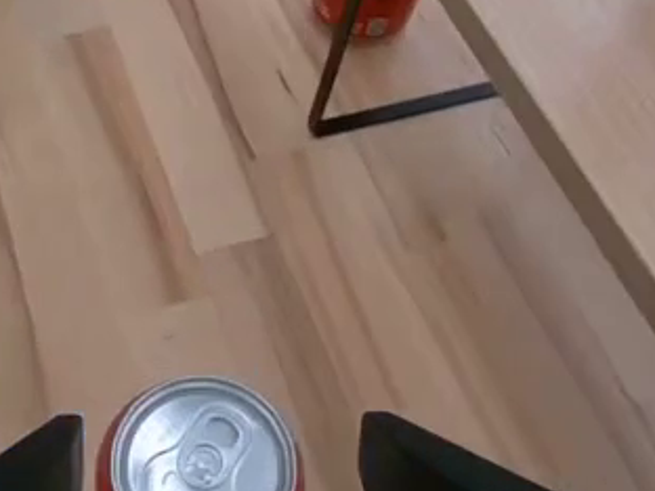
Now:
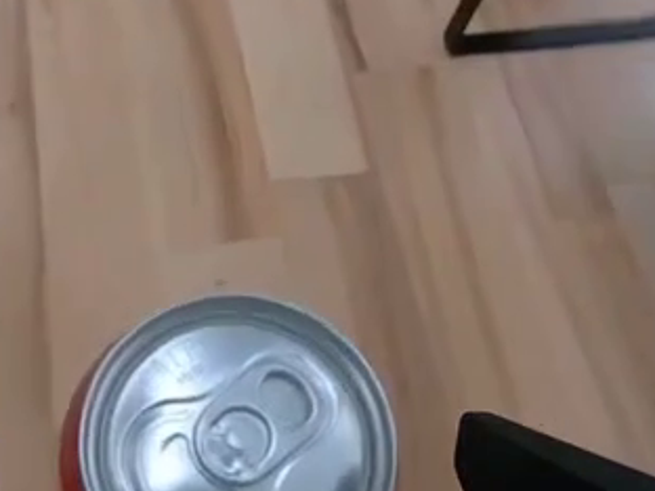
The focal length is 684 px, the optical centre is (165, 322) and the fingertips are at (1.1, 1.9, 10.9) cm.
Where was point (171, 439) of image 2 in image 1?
[166, 475]
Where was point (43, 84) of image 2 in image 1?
[10, 204]
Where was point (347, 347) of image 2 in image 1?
[257, 397]
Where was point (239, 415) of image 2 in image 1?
[200, 449]
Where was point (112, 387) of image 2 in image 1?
[124, 446]
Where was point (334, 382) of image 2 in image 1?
[250, 417]
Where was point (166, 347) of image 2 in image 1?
[151, 414]
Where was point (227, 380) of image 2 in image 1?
[188, 429]
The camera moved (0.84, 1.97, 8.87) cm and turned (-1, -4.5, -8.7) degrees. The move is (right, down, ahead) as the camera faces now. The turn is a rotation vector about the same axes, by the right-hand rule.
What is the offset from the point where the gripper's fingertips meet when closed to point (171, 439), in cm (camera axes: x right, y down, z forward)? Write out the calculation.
In image 1: (166, 475)
Lens distortion: small
Without the rotation = (166, 475) rotated by (1, 4.5, 8.7) degrees = (197, 465)
Disparity in x = 197 − 171 = 26 px
Pixels from centre = 197 − 165 = 32 px
Depth = (focal length × move right − pixels from centre × move ahead) / disparity = (684 × 0.84 − 32 × 8.87) / 26 = (574.56 − 283.84) / 26 = 290.72 / 26 = 11.2 cm
Right of the camera = (x − centre x) × depth / focal length = (171 − 165) × 11.2 / 684 = 0.1 cm
Down from the camera = (y − centre y) × depth / focal length = (439 − 322) × 11.2 / 684 = 1.9 cm
Offset = (right, down, depth) − fingertips = (0.1, 1.9, 11.2) − (1.1, 1.9, 10.9) = (-1.0, 0.0, 0.3) cm
Between the fingers? yes
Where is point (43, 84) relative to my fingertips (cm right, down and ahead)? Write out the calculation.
In image 1: (10, 204)
Lens distortion: small
Without the rotation = (10, 204) rotated by (1, 4.5, 8.7) degrees = (85, 176)
Disparity in y = 176 − 84 = 92 px
Pixels from centre = 176 − 322 = -146 px
Depth = (focal length × move down − pixels from centre × move ahead) / disparity = (684 × 1.97 − (-146) × 8.87) / 92 = (1347.48 − (-1295.02)) / 92 = 2642.5 / 92 = 28.7 cm
Right of the camera = (x − centre x) × depth / focal length = (43 − 165) × 28.7 / 684 = -5.1 cm
Down from the camera = (y − centre y) × depth / focal length = (84 − 322) × 28.7 / 684 = -10.0 cm
Offset = (right, down, depth) − fingertips = (-5.1, -10.0, 28.7) − (1.1, 1.9, 10.9) = (-6.2, -11.9, 17.8) cm
Between the fingers? no
